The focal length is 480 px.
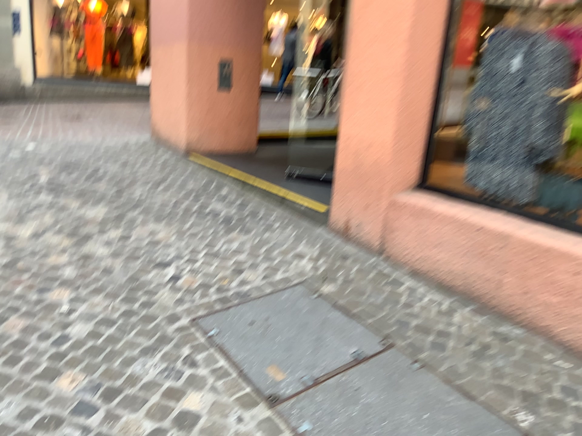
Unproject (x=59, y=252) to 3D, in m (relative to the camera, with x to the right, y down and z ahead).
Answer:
(-1.39, 0.21, 2.96)

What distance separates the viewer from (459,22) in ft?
9.59

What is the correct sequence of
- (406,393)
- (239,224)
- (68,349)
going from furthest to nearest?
(239,224) > (68,349) > (406,393)

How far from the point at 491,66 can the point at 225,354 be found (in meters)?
2.39

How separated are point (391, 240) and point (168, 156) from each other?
2.79m

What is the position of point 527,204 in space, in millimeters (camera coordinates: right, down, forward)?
(1550, -89, 3098)

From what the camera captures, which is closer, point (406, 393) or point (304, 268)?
point (406, 393)

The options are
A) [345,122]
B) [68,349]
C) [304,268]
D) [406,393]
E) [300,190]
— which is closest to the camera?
[406,393]

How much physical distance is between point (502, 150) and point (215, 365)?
2195 mm

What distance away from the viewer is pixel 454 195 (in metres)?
3.10

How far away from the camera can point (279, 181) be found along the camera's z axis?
13.9 feet

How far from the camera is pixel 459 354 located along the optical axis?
7.23ft

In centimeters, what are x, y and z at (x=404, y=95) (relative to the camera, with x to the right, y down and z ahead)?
(70, -73, 286)

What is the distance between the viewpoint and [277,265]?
9.62 ft

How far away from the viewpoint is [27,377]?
195 cm

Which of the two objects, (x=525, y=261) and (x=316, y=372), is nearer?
(x=316, y=372)

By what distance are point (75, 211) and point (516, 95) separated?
310 centimetres

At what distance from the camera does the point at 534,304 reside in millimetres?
2396

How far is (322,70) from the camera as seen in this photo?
13.4 feet

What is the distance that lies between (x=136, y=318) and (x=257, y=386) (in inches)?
29.9

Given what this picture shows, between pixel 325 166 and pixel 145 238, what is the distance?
1915 millimetres

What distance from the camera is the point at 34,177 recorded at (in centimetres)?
420
